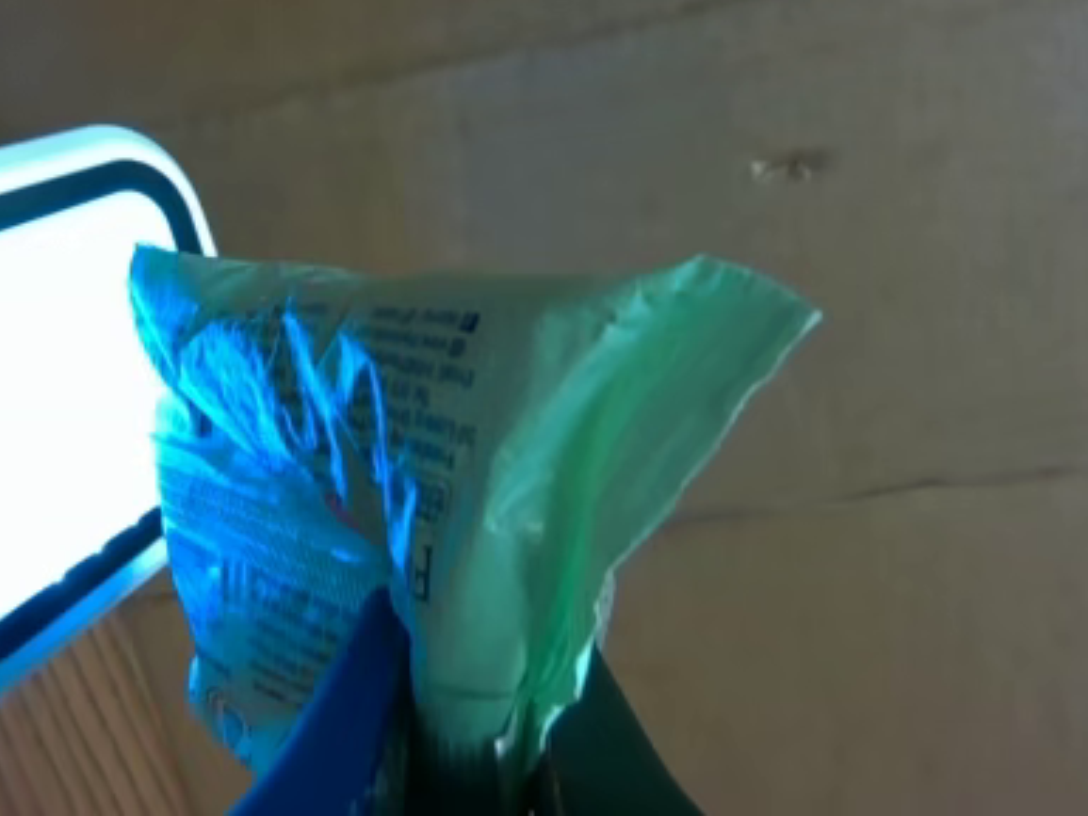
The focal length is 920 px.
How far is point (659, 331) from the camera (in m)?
0.08
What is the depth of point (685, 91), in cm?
23.6
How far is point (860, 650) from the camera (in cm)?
27.0
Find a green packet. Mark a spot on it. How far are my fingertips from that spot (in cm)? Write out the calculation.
Where the fingertips would meet: at (485, 640), depth ≈ 9.5 cm
Green packet: at (442, 433), depth ≈ 8.3 cm
Ahead = object depth - fingertip depth = 8.3 - 9.5 = -1.2 cm
Right of the fingertips ≈ -0.4 cm
Down from the fingertips ≈ -2.3 cm
Straight-line distance = √(ahead² + right² + down²) = √((-1.2)² + (-0.4)² + (-2.3)²) = 2.6 cm
